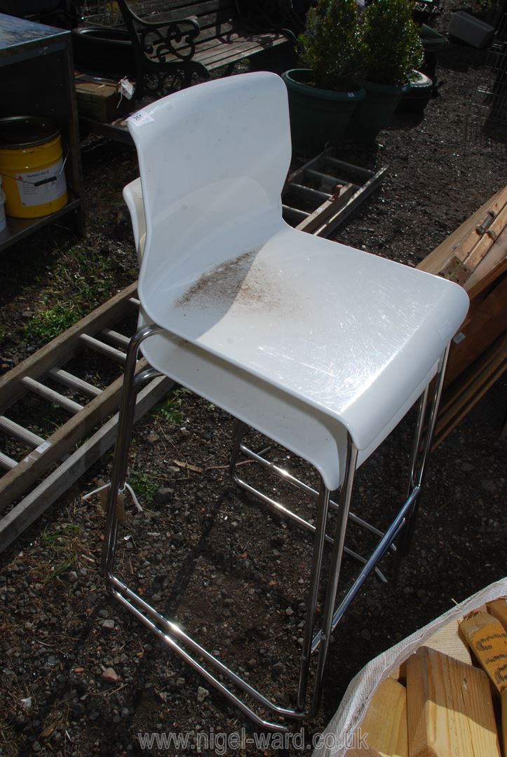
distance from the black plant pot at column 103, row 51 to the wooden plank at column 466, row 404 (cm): 216
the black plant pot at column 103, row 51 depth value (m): 3.26
